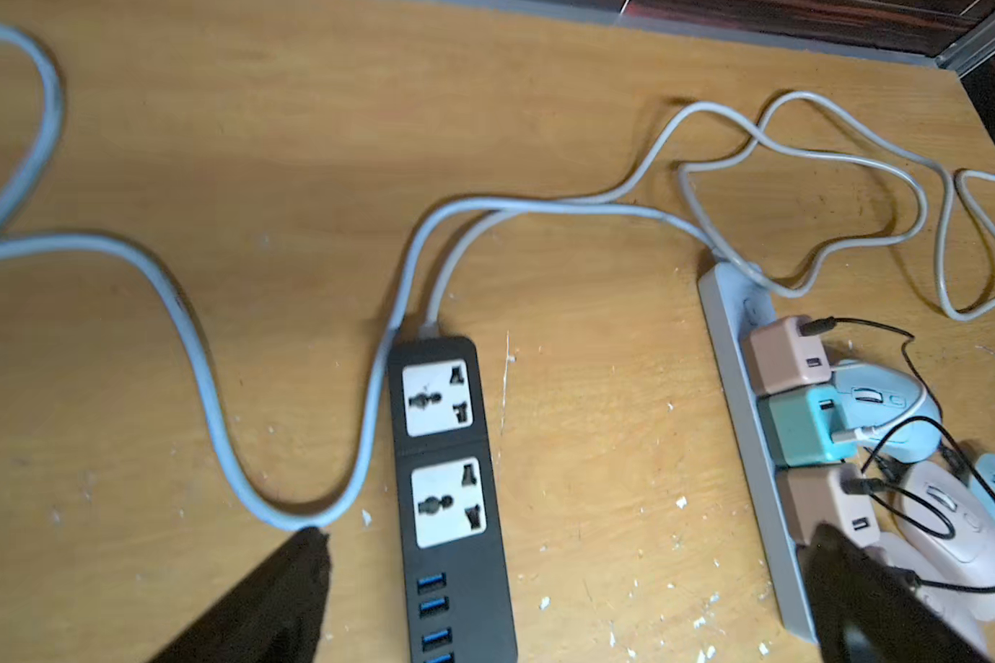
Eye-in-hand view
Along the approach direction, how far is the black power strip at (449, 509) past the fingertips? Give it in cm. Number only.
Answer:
10.5
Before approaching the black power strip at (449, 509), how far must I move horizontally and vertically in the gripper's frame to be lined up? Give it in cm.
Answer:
left: 5.4, down: 12.1
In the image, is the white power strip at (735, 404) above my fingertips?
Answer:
yes
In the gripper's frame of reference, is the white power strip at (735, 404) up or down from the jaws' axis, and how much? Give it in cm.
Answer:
down: 13.9
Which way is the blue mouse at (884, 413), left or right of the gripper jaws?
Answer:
right
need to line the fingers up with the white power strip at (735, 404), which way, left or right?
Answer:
right
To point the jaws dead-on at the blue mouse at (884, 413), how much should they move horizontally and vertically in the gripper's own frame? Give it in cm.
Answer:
right: 23.1, down: 15.0
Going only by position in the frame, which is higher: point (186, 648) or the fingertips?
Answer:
the fingertips
